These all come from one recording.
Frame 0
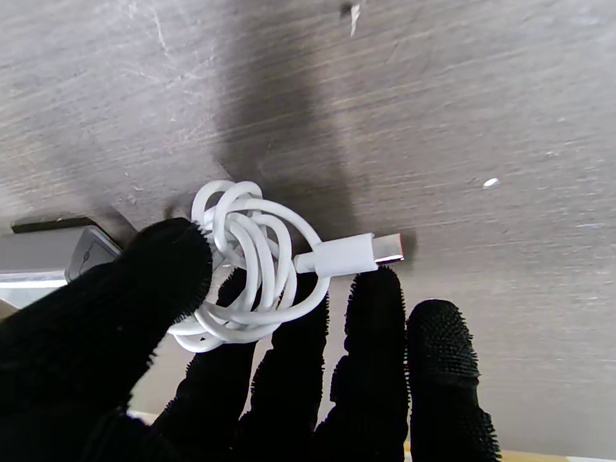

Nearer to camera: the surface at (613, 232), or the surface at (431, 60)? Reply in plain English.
Pretty sure it's the surface at (431, 60).
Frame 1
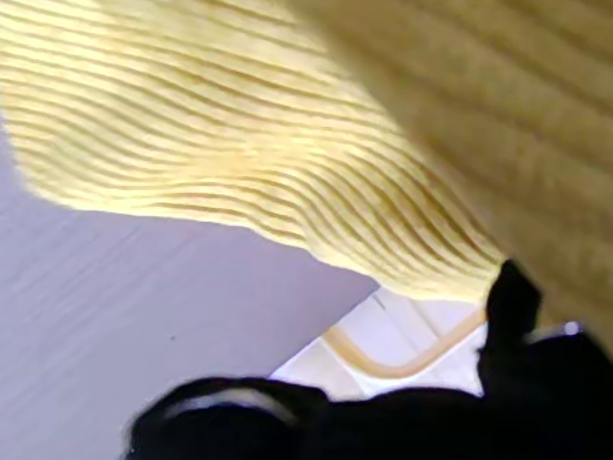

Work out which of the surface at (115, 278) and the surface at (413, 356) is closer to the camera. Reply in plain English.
Pretty sure it's the surface at (115, 278).
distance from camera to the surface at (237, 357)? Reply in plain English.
Looks like 510mm.
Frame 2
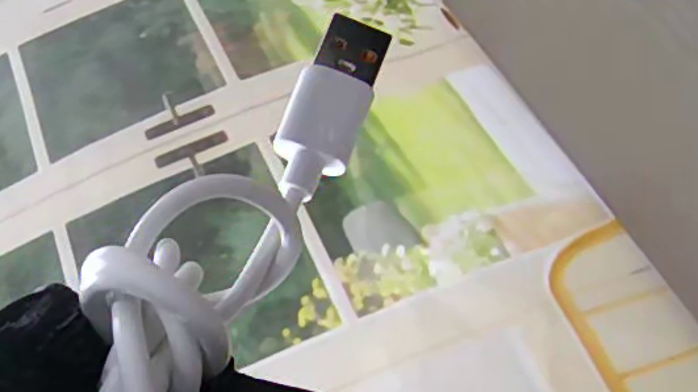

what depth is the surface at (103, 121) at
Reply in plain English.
It's roughly 670mm from the lens.
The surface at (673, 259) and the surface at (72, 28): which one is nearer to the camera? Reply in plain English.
The surface at (673, 259) is nearer.
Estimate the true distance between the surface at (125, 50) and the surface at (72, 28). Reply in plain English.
Around 78mm, point to point.
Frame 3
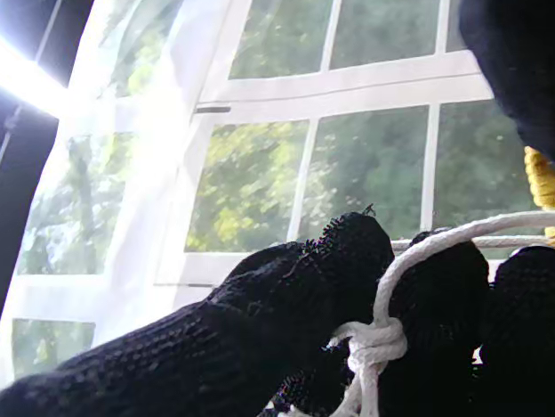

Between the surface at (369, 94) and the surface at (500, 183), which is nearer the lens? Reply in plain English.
Should be the surface at (500, 183).
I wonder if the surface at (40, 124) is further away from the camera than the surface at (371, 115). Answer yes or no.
yes
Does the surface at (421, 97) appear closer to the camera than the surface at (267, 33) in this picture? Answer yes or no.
yes
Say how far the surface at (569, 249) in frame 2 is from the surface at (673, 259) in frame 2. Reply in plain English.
The distance is about 64mm.
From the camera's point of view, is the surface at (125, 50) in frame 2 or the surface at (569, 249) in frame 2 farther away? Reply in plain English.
That would be the surface at (125, 50) in frame 2.
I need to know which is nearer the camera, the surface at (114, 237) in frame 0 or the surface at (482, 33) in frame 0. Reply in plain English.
That's the surface at (482, 33) in frame 0.
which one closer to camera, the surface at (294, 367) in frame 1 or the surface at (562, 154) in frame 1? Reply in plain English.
The surface at (562, 154) in frame 1 is closer.
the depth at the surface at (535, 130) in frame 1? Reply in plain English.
Somewhere near 68mm.
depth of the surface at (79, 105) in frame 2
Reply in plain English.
Estimated at 686mm.
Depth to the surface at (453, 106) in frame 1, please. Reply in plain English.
The camera is 73mm from the surface at (453, 106) in frame 1.
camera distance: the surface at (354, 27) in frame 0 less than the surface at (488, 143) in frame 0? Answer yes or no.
yes
